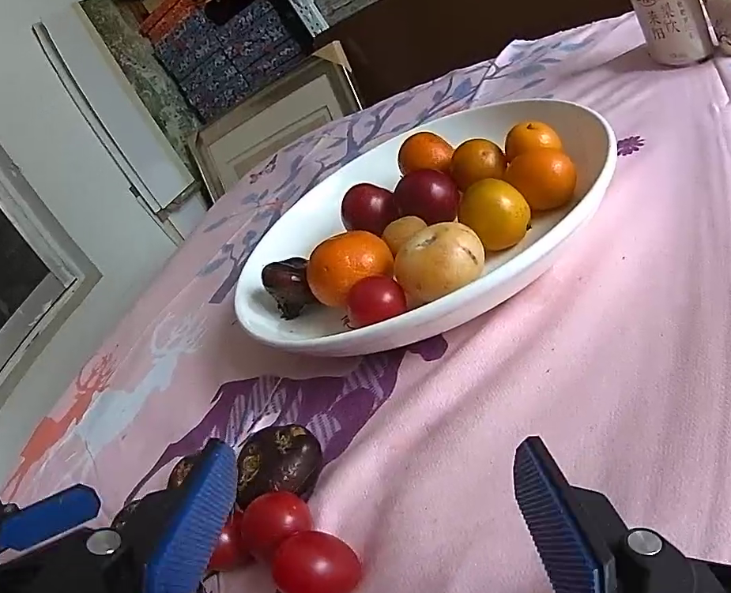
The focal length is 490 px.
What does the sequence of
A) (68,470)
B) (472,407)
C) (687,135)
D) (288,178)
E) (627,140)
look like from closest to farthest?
(472,407) → (687,135) → (627,140) → (68,470) → (288,178)

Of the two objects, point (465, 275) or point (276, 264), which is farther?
point (276, 264)

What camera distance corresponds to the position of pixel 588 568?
6.5 cm

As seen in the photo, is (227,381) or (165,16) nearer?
(227,381)

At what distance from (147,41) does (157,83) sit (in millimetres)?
181

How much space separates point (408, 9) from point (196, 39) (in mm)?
775

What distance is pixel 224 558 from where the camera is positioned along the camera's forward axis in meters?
0.18

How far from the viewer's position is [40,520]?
0.576ft

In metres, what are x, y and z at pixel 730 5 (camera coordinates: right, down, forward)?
(0.293, -0.243, 0.257)

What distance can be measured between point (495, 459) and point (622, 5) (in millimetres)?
1156

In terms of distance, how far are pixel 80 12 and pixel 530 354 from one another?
180.2cm

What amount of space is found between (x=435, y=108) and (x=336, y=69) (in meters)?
0.82

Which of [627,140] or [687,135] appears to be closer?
[687,135]

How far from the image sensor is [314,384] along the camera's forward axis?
0.863 feet

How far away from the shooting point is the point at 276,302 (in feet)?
1.04

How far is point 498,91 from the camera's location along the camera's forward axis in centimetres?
47.6

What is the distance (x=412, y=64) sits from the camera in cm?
118.5

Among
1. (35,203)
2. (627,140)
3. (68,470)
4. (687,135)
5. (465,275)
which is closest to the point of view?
(465,275)

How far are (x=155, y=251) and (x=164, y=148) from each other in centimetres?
37.6

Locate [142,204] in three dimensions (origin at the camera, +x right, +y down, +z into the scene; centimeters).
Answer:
(-73.8, -30.9, 147.6)

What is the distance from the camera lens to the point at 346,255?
0.835 feet

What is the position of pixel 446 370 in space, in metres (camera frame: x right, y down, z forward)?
(0.036, 0.033, 0.215)

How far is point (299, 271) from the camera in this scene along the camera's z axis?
11.23 inches
